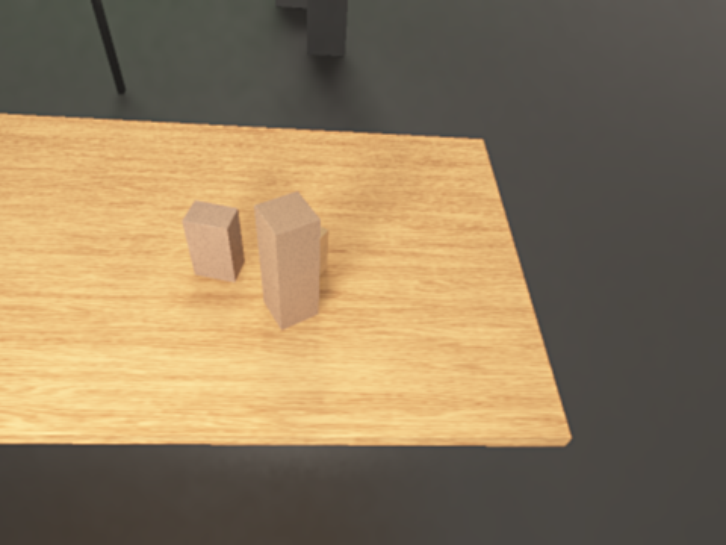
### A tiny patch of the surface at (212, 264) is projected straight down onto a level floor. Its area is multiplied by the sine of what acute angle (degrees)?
0

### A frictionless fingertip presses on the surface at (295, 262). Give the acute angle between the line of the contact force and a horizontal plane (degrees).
0

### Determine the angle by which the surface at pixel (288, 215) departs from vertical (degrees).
90

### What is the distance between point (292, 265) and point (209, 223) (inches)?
6.2

